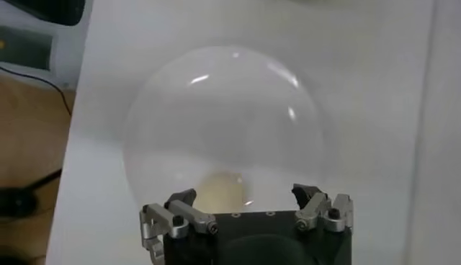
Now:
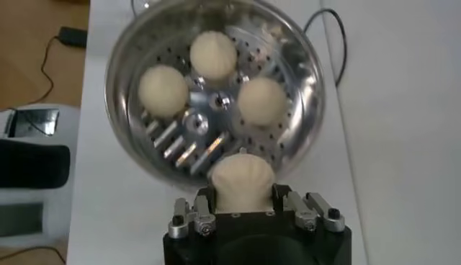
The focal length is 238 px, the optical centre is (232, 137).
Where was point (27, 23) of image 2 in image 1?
out of view
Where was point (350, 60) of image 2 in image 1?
out of view
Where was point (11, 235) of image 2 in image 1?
[16, 62]
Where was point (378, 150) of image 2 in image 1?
out of view
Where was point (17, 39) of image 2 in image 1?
out of view
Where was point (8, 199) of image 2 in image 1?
[12, 21]
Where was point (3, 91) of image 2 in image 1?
out of view
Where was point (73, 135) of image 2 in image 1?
out of view
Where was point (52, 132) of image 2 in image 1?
out of view
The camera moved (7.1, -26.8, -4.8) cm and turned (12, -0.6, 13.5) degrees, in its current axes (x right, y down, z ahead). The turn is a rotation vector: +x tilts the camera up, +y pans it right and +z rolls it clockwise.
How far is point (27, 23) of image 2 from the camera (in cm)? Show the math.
Match in image 1: out of view, so can't triangulate
Depth: about 134.9 cm
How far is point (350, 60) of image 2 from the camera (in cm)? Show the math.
Match in image 1: out of view, so can't triangulate
Depth: about 60.9 cm
